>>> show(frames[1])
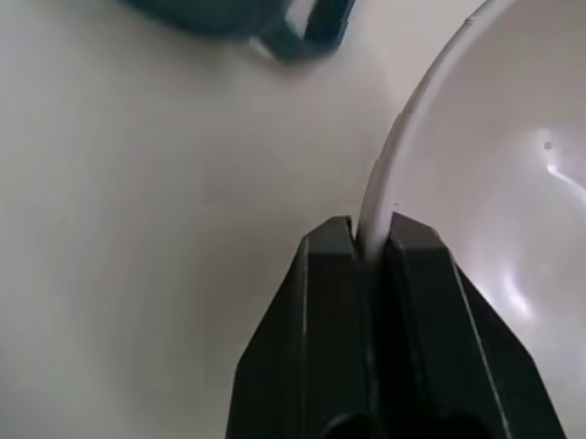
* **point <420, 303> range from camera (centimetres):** 7
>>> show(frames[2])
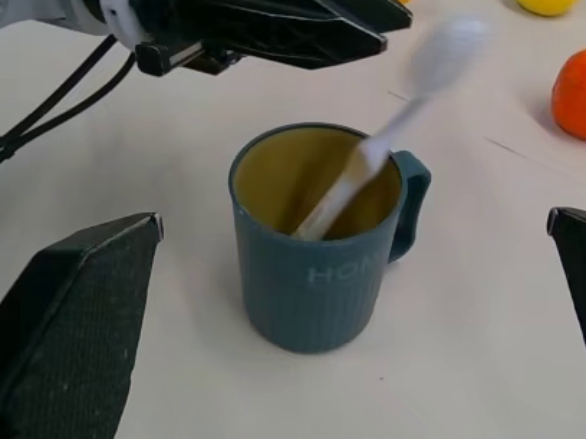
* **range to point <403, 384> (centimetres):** 30
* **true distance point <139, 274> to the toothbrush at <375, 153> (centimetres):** 18
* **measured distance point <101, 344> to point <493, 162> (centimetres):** 39
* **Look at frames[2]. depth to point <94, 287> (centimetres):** 8
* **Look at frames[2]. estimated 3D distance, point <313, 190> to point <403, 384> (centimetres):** 11
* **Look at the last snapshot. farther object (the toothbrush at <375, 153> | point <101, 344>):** toothbrush at <375, 153>
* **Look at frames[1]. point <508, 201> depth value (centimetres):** 13
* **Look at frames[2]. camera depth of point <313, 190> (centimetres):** 29
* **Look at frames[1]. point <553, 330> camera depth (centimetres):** 14
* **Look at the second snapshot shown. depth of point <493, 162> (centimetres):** 42
